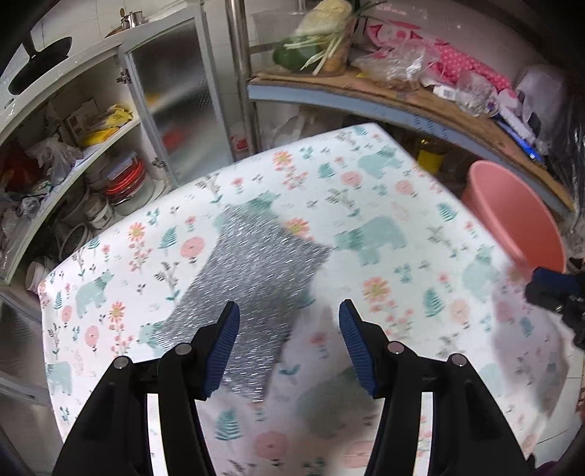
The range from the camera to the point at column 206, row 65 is 36.2 cm.
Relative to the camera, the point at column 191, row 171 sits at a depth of 74.5 cm.
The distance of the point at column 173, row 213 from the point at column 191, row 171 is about 65.1 cm.
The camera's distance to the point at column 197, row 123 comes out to 54.0 cm.
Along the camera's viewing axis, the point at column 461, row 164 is 51.5 cm out.
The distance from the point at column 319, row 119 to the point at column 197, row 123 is 34.8 cm.
